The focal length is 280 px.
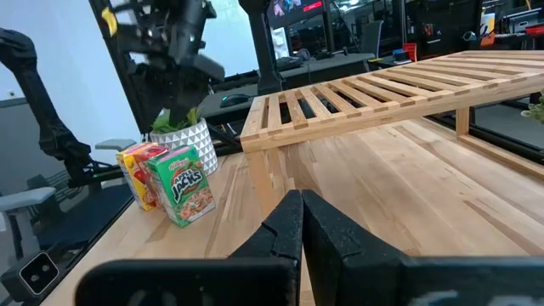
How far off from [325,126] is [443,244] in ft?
0.646

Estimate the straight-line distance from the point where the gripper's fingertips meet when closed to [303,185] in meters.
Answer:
0.409

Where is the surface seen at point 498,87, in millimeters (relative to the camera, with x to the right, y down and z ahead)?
(217, -65, 268)

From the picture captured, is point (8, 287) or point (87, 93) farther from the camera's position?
point (87, 93)

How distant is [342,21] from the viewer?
3145 mm

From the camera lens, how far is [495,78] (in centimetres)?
28.4

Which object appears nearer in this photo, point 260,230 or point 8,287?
point 260,230

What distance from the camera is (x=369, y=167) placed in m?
0.528

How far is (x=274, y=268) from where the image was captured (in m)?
0.034

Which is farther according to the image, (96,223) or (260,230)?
(96,223)

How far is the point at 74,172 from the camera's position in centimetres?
79.4

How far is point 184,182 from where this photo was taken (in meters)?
0.459

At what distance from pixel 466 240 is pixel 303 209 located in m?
0.317

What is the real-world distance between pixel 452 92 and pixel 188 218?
42.1 cm

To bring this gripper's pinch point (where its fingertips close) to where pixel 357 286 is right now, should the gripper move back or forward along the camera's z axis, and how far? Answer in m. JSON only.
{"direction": "back", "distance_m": 0.059}

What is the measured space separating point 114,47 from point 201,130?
1.028 feet

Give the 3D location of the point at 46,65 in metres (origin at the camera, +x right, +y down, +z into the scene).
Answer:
(-1.674, -0.635, 1.972)

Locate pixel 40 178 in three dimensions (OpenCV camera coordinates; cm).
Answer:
(-112.5, 11.9, 129.2)

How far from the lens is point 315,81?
1103 mm

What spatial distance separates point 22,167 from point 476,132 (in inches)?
66.13

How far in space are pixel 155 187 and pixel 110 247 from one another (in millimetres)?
121

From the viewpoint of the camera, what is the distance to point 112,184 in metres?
0.803

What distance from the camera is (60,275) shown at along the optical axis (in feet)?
1.319

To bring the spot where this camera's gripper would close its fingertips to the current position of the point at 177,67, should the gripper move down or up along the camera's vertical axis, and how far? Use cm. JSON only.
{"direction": "up", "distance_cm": 13.8}

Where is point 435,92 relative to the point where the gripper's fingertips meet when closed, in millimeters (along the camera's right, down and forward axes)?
(159, -85, 185)

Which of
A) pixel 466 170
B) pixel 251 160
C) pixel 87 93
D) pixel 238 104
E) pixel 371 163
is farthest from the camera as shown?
pixel 87 93

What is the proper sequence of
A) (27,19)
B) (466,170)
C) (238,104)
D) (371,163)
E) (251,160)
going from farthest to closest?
1. (27,19)
2. (238,104)
3. (371,163)
4. (466,170)
5. (251,160)
